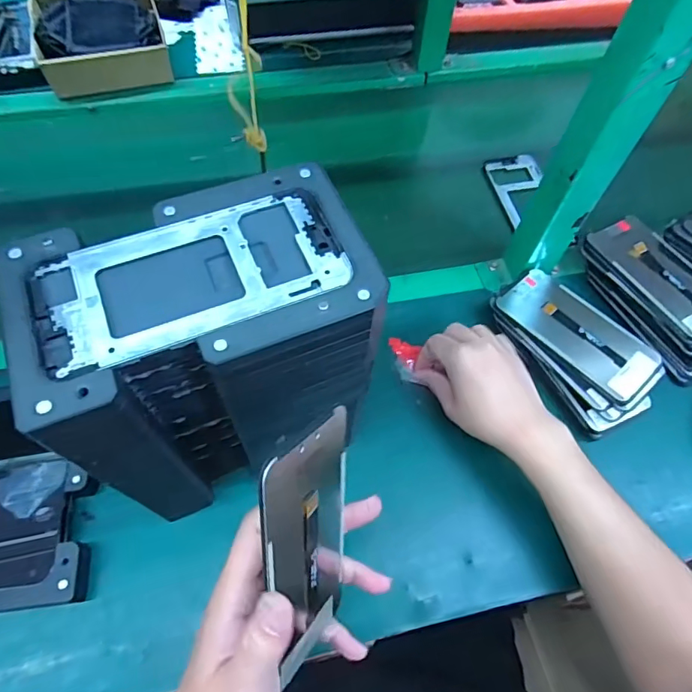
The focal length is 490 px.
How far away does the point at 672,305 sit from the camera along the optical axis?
20.06 inches

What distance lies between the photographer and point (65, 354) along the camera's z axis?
23.8cm

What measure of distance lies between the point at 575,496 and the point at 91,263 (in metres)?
0.385

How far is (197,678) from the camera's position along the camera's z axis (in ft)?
0.836

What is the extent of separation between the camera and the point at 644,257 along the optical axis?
0.541 metres

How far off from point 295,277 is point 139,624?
1.069ft

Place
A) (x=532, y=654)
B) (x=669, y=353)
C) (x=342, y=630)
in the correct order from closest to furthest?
(x=342, y=630) < (x=669, y=353) < (x=532, y=654)

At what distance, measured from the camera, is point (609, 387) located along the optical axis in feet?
1.539

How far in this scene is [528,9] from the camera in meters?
0.753

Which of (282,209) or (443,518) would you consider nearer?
(282,209)

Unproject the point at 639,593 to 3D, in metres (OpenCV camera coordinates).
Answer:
(0.217, 0.183, 0.366)

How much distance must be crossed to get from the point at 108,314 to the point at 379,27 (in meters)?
0.703

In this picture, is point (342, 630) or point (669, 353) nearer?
point (342, 630)

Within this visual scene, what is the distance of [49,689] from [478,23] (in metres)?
0.980

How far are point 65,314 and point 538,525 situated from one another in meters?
0.397

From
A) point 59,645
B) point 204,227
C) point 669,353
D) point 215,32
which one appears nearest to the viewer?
point 204,227

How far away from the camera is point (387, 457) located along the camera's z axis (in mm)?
465

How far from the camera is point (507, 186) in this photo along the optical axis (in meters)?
0.663

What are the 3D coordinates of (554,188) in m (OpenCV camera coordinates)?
(0.195, -0.148, 0.464)

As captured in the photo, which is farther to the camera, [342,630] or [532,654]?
[532,654]

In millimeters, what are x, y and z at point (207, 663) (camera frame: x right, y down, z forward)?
(-70, 161, 252)

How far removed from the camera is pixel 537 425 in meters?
0.417
